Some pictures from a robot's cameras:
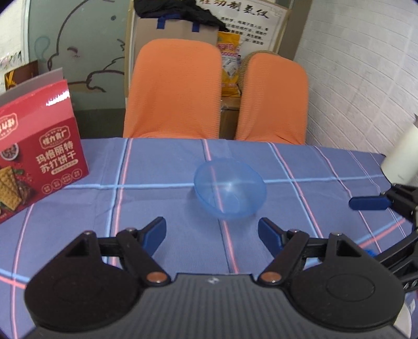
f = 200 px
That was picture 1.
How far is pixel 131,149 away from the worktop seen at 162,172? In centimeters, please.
8.1 centimeters
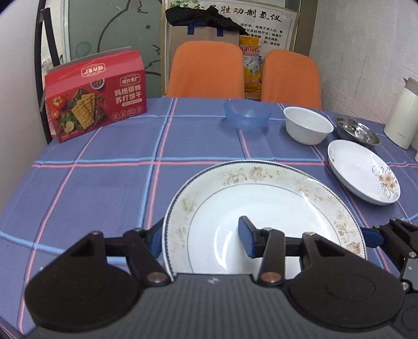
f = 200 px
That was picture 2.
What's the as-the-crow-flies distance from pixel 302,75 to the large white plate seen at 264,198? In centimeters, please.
99.8 centimeters
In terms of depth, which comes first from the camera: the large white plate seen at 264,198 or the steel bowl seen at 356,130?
the large white plate
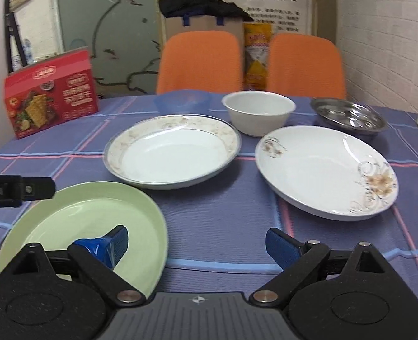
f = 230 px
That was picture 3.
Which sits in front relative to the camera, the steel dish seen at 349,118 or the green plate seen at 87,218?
the green plate
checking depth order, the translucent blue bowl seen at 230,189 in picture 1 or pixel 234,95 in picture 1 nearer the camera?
the translucent blue bowl seen at 230,189 in picture 1
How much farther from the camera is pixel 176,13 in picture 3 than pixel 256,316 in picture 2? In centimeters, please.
96.5 centimeters
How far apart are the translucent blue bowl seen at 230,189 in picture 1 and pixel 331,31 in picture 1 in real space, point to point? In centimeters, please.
110.8 centimeters
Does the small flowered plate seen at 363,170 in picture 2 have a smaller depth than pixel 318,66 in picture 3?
yes
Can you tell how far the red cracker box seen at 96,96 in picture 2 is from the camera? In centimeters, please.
32.5 centimeters
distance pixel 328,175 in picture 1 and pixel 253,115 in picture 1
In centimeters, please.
50.5 centimeters
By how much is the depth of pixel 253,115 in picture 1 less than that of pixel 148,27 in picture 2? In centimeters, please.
21.2 centimeters
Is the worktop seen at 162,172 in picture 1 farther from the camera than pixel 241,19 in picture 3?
no
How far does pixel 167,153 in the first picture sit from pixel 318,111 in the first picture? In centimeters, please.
96.4 centimeters
